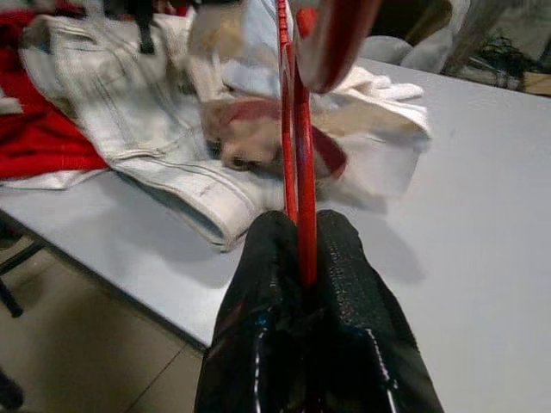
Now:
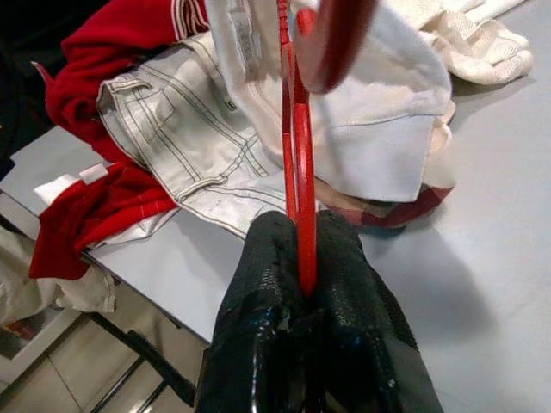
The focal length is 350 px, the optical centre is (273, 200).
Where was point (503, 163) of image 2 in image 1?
[389, 202]
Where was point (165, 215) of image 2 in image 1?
[87, 173]
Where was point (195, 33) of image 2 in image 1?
[159, 11]
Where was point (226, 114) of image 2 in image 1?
[175, 97]
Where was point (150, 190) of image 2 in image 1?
[74, 143]
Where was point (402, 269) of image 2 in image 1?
hidden
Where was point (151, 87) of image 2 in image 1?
[96, 43]
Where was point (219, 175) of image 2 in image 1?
[156, 150]
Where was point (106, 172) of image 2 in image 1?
[20, 110]
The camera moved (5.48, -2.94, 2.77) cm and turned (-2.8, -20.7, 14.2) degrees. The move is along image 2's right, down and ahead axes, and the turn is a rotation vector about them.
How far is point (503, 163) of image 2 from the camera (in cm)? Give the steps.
Same point in image 1: (389, 202)
Lens distortion: small
Without the rotation = (389, 202) rotated by (2.8, 20.7, -14.2) degrees = (550, 130)
Parallax in x = 550 - 503 = 47 px
Pixels from centre = 550 - 273 = 277 px
Depth = (focal length * move right - pixels from centre * move ahead) / parallax = (350 * 5.48 - 277 * 2.77) / 47 = (1918 - 767.29) / 47 = 1150.71 / 47 = 24.5 cm
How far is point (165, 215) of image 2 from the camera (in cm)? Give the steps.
Same point in image 1: (87, 173)
Lens distortion: small
Without the rotation = (87, 173) rotated by (2.8, 20.7, -14.2) degrees = (224, 187)
Parallax in x = 224 - 165 = 59 px
Pixels from centre = 224 - 273 = -49 px
Depth = (focal length * move right - pixels from centre * move ahead) / parallax = (350 * 5.48 - (-49) * 2.77) / 59 = (1918 - (-135.73)) / 59 = 2053.73 / 59 = 34.8 cm
